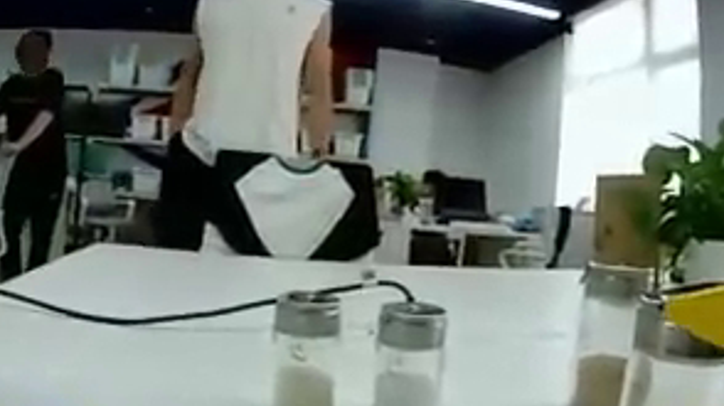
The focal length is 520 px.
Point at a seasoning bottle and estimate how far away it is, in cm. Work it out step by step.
Position in the image: (410, 377)
Endpoints: (376, 371), (443, 376)
Apparent span = √((443 − 376)² + (376 − 371)²) = 67 px
True span ≈ 4.3 cm
Depth = focal length × true span / apparent span = 520 × 4.3 / 67 = 33.4 cm
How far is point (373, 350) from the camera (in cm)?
52.6
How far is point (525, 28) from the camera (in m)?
4.844
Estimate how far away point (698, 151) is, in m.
0.920
